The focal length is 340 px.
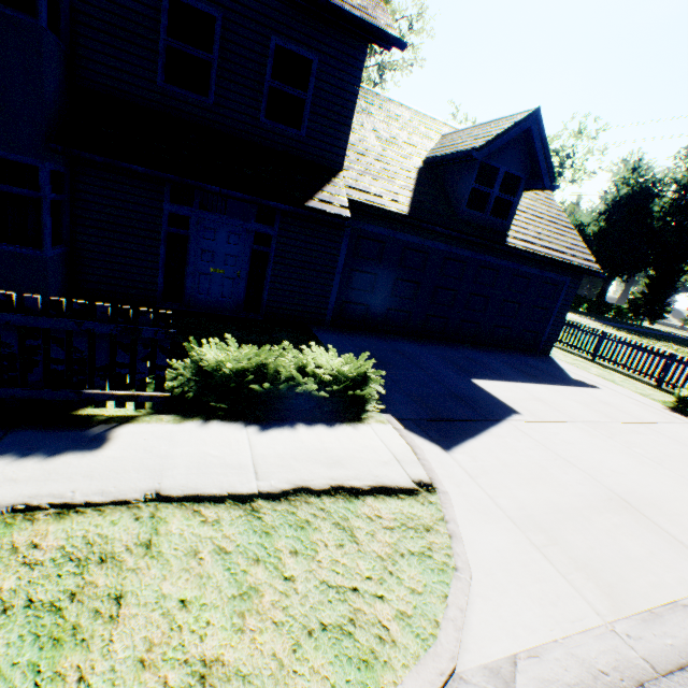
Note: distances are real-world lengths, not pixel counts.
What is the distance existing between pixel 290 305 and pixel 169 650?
7.90 m

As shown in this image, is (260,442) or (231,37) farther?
(231,37)

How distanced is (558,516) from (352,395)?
2.89m

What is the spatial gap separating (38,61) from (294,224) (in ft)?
16.4

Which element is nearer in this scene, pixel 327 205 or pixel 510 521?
pixel 510 521

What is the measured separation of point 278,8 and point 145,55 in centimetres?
285

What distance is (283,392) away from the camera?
461 cm

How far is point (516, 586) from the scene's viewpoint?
2986 mm

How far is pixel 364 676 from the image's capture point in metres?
2.05

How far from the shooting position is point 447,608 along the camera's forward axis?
8.42ft

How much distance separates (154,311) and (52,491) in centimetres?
574

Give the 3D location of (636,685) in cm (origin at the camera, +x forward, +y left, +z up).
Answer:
(244, -208, -242)

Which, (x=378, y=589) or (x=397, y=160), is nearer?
(x=378, y=589)

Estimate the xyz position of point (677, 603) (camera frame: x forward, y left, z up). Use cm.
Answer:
(321, -312, -243)

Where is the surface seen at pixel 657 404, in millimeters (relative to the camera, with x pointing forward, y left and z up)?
(10133, -9230, -1789)

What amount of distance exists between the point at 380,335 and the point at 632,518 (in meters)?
6.99

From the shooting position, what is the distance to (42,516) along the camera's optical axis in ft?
8.30

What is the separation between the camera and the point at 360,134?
34.7 ft

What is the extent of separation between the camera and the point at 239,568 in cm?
250

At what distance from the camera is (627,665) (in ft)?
8.38

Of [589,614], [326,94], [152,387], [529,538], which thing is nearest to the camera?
[589,614]

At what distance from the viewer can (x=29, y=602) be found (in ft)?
6.62

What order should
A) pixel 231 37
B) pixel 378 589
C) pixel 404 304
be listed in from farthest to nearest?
1. pixel 404 304
2. pixel 231 37
3. pixel 378 589
